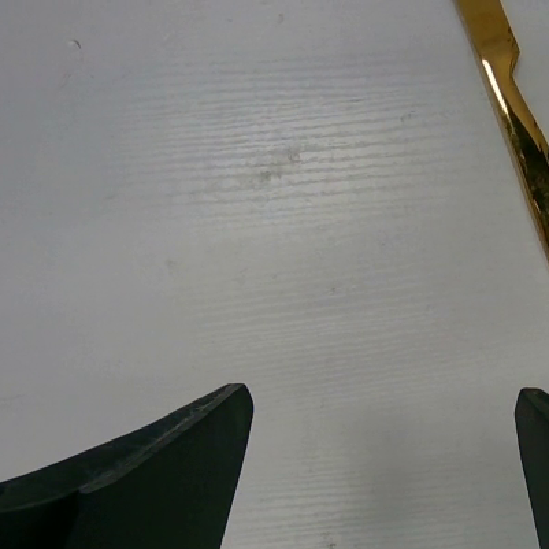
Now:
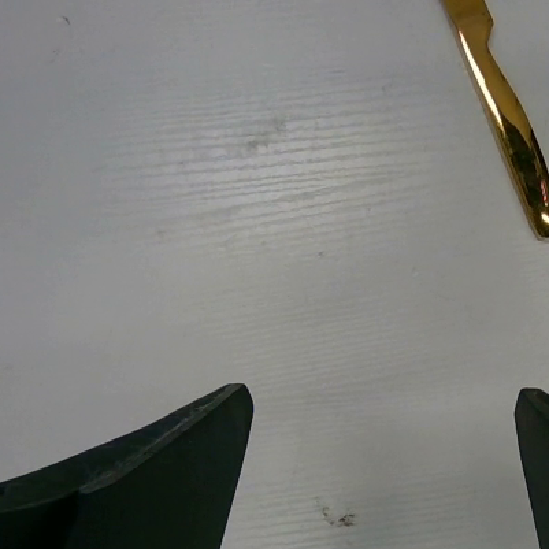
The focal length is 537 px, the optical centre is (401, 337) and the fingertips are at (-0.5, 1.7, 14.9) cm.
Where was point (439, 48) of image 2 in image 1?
[462, 75]
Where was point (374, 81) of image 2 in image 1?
[392, 111]
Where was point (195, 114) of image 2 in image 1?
[206, 142]
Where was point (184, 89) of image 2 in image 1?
[195, 117]
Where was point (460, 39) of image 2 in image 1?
[484, 67]
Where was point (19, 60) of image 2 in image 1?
[29, 84]
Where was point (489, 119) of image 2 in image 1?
[511, 152]
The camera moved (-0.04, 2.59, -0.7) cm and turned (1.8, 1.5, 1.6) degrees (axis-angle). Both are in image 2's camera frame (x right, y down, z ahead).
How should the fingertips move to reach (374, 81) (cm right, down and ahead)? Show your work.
Match in image 1: (392, 111)
Lens distortion: small
With the camera's turn undone = (392, 111) rotated by (-1.8, -1.5, -1.6) degrees = (372, 131)
Parallax in y = 131 − 81 = 50 px
Pixels from centre = 131 − 337 = -206 px
Depth = (focal length × move down − pixels from centre × move ahead) ÷ parallax = (537 × 2.59 − (-206) × (-0.7)) ÷ 50 = (1390.83 − 144.2) ÷ 50 = 1246.63 ÷ 50 = 24.9 cm
Right of the camera = (x − centre x) × depth ÷ focal length = (374 − 401) × 24.9 ÷ 537 = -1.3 cm
Down from the camera = (y − centre y) × depth ÷ focal length = (81 − 337) × 24.9 ÷ 537 = -11.9 cm
Offset = (right, down, depth) − fingertips = (-1.3, -11.9, 24.9) − (-0.5, 1.7, 14.9) = (-0.8, -13.6, 10.0) cm
Is that point where the fingertips would close? no
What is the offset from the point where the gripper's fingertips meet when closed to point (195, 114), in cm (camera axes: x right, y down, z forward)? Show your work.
Match in image 1: (206, 142)
Lens distortion: small
With the camera's turn undone = (206, 142) rotated by (-1.8, -1.5, -1.6) degrees = (187, 165)
Parallax in y = 165 − 114 = 51 px
Pixels from centre = 165 − 337 = -172 px
Depth = (focal length × move down − pixels from centre × move ahead) ÷ parallax = (537 × 2.59 − (-172) × (-0.7)) ÷ 51 = (1390.83 − 120.4) ÷ 51 = 1270.43 ÷ 51 = 24.9 cm
Right of the camera ≈ -9.7 cm
Down from the camera ≈ -10.4 cm
Offset = (right, down, depth) − fingertips = (-9.7, -10.4, 24.9) − (-0.5, 1.7, 14.9) = (-9.2, -12.1, 10.0) cm
Is that point where the fingertips would close? no
